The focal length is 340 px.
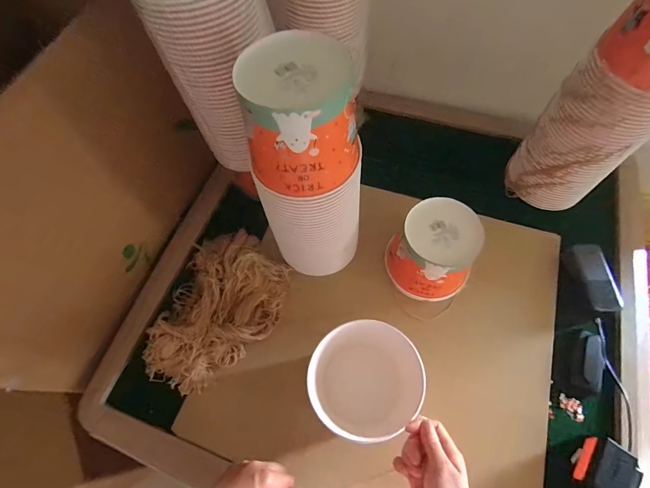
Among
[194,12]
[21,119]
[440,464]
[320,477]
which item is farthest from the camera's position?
[320,477]

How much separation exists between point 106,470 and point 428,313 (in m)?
1.117

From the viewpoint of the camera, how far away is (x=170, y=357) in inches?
24.40

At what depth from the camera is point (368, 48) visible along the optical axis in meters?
0.824

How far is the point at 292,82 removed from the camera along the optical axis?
366 millimetres

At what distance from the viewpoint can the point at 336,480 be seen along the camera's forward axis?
56.2 centimetres

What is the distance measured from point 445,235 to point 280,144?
0.329 meters

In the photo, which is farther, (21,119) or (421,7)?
(421,7)

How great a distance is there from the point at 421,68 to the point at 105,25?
2.223ft

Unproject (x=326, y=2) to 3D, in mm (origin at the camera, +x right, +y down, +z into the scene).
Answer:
(2, -392, 547)

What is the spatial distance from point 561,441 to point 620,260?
15.03 inches

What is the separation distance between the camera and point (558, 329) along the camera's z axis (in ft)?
2.081

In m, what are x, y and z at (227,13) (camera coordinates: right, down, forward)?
(-0.122, -0.289, 0.423)

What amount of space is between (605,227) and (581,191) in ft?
0.338

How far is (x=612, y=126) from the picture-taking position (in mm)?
527

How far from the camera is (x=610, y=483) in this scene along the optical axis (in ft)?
1.572

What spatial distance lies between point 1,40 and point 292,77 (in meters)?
0.337

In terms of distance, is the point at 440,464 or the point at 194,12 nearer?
the point at 440,464

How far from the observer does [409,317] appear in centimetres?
65.9

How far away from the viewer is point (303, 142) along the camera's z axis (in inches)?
14.63

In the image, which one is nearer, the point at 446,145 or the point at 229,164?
the point at 229,164

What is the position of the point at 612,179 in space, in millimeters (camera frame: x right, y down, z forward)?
(623, -139, 731)

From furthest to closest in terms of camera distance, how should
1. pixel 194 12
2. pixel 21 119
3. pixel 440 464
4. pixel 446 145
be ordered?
pixel 446 145
pixel 21 119
pixel 194 12
pixel 440 464
